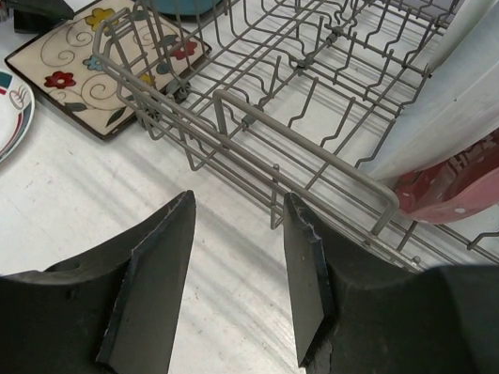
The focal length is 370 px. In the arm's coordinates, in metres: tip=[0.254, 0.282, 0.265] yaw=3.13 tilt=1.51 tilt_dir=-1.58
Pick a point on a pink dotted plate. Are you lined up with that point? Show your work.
Pink dotted plate: at (489, 174)
Spot straight below the gripper: (253, 328)
Gap right in the image ≈ 0.161 m
Gap up in the image ≈ 0.062 m
Image right, in the arm's axes = (cos(yaw), sin(yaw)) = (cos(3.13), sin(3.13)) = (-1.000, 0.012)
Image up, in the arm's axes = (-sin(yaw), cos(yaw)) = (-0.012, -1.000)
Move = gap right · image right + gap up · image up = 0.161 · (-1.000, 0.012) + 0.062 · (-0.012, -1.000) = (-0.162, -0.060) m
Goal = tip + move = (0.254, 0.282) + (-0.162, -0.060) = (0.092, 0.222) m
Distance to move = √((-0.162)² + (-0.060)²) = 0.173 m
Lined up (within 0.02 m)? 0.173 ≥ 0.02, so no
